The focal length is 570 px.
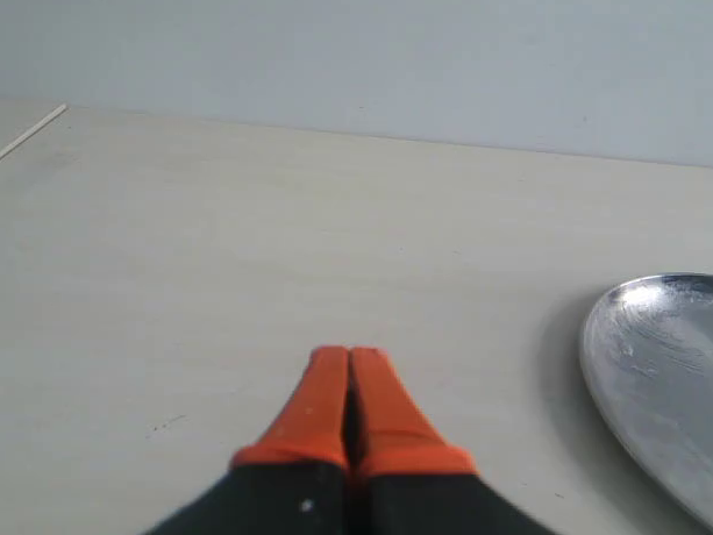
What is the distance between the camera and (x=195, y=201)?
0.51 meters

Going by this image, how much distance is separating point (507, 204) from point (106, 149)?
15.95 inches

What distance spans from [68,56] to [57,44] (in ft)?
0.05

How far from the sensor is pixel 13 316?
376 millimetres

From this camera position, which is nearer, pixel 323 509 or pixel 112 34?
pixel 323 509

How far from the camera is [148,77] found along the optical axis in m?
0.63

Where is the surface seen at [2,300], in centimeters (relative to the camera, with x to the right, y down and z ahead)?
(-23.8, 2.2, 38.8)

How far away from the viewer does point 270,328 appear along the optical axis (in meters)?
0.39

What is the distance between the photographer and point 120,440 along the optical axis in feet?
1.02

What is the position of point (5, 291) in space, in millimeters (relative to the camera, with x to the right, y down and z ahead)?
(-241, 16, 395)

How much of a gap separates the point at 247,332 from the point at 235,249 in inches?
3.83

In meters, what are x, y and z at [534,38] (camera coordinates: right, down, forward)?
(0.182, -0.234, 0.581)

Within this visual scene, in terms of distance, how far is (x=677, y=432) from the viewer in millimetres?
337

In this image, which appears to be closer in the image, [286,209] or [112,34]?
[286,209]

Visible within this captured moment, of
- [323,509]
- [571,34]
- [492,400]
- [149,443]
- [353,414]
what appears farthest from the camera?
[571,34]

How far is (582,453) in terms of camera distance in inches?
12.80

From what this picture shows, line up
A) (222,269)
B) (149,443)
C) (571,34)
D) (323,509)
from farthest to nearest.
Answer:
(571,34), (222,269), (149,443), (323,509)

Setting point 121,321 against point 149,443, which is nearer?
point 149,443

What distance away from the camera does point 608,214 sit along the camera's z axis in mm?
545

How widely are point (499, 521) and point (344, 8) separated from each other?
0.58 metres

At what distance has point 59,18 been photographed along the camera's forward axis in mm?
593

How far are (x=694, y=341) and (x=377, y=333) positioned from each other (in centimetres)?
21.6

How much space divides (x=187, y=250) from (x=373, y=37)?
305 mm
